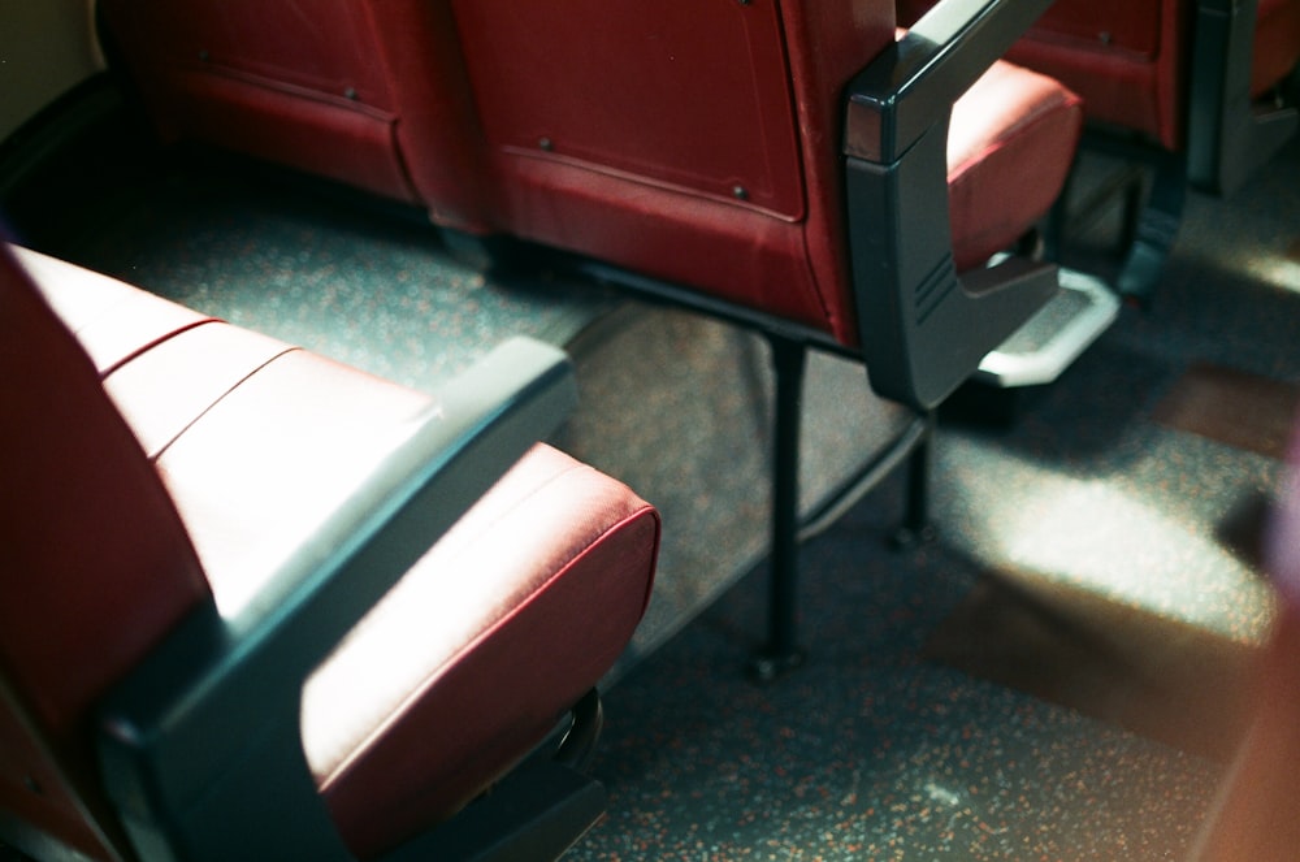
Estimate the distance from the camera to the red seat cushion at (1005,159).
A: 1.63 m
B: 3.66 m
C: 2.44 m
A
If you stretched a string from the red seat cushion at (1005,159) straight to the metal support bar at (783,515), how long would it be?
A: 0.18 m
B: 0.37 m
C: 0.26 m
B
